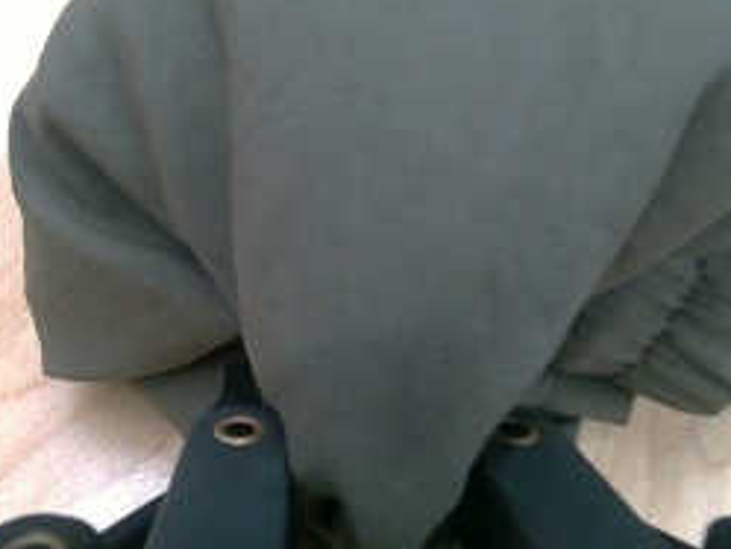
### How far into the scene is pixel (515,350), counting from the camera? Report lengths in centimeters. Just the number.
7.0

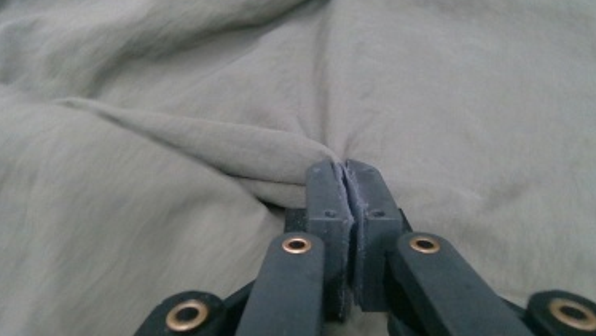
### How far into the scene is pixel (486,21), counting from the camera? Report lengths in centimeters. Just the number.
18.5

